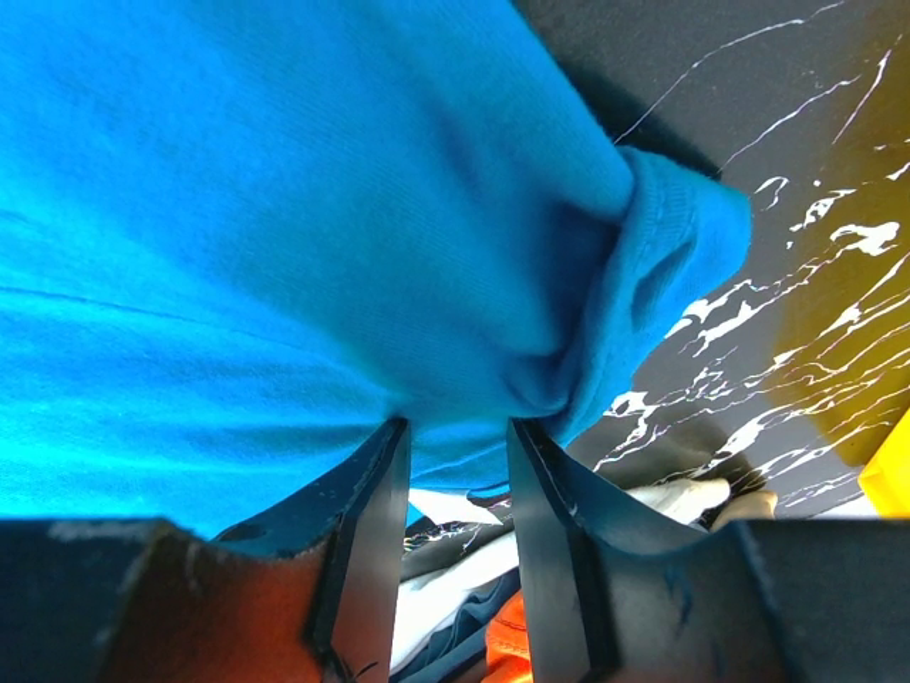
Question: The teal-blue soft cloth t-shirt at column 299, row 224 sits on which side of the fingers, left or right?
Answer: Left, no doubt.

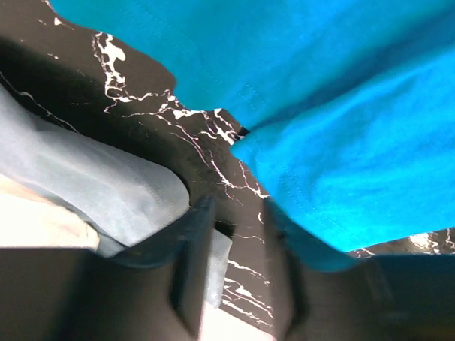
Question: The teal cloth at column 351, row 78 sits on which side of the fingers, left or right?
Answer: Right, no doubt.

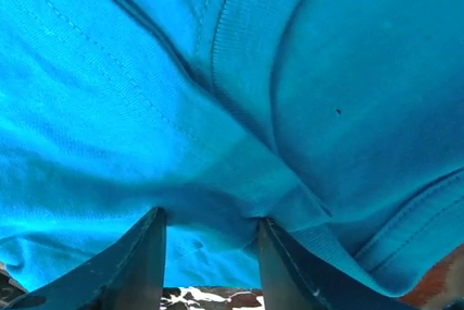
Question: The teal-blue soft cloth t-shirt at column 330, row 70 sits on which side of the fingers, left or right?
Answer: Right, no doubt.

